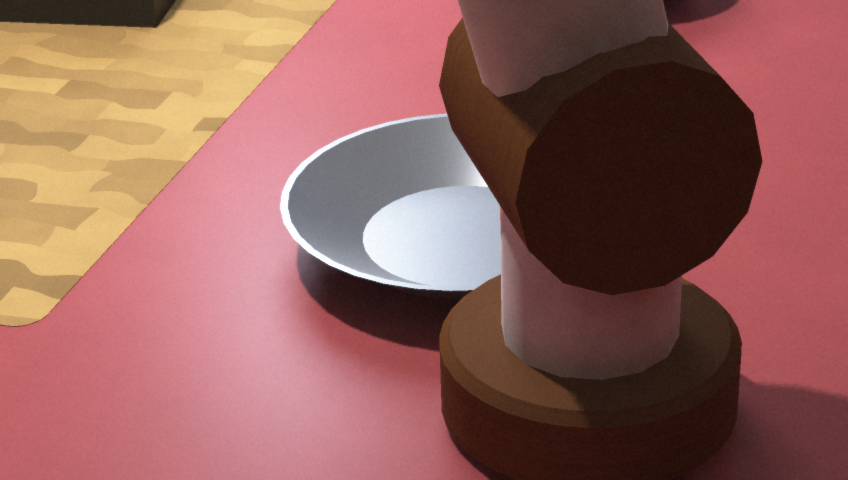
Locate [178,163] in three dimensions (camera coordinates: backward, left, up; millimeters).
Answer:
(-852, 114, 36)

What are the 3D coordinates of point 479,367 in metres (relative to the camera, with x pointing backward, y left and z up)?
(-0.638, -0.019, -0.044)

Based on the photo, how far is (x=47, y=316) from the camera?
0.741 meters

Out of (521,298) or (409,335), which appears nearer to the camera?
(521,298)

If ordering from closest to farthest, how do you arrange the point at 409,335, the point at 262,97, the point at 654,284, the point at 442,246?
the point at 654,284, the point at 409,335, the point at 442,246, the point at 262,97

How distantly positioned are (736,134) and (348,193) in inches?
10.15

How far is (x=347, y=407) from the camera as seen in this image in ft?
2.230

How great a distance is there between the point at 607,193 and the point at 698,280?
18.4 cm

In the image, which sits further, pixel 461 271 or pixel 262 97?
pixel 262 97

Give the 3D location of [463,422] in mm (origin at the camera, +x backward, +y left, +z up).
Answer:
(-643, -14, -64)

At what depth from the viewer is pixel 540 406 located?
61.7cm

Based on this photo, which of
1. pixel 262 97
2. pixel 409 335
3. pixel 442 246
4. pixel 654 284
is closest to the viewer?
pixel 654 284

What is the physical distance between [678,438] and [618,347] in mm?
37

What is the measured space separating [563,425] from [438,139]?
0.244 metres

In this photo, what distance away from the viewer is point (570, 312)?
2.025 ft

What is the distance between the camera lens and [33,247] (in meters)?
0.789

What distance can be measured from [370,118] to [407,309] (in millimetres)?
174

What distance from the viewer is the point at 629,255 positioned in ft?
1.935

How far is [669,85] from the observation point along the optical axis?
0.562 m

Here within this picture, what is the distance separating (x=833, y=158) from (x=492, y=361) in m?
0.267

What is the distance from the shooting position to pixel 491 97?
0.592 m

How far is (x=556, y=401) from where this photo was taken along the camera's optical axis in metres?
0.619
